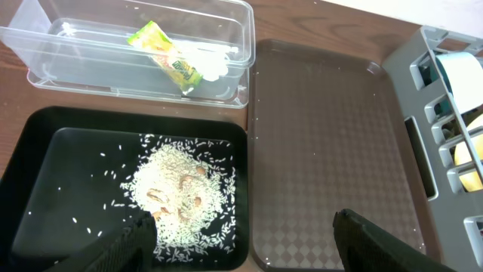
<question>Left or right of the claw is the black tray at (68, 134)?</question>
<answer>left</answer>
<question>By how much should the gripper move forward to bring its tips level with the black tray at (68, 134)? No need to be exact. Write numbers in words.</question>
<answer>twenty-two centimetres</answer>
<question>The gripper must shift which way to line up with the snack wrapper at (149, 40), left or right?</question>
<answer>left</answer>
